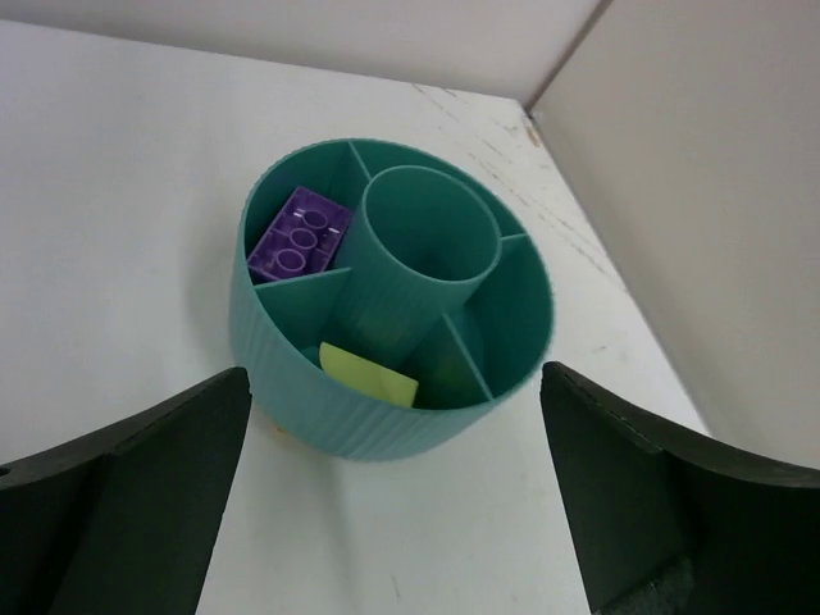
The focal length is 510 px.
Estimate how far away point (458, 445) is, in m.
0.294
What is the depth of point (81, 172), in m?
0.294
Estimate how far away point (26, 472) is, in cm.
7.6
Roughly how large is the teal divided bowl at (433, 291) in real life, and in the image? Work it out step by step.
Real span ≈ 14.5 cm
Edges: (232, 281), (552, 325)
Apparent span = √((552 − 232)² + (325 − 281)²) = 323 px
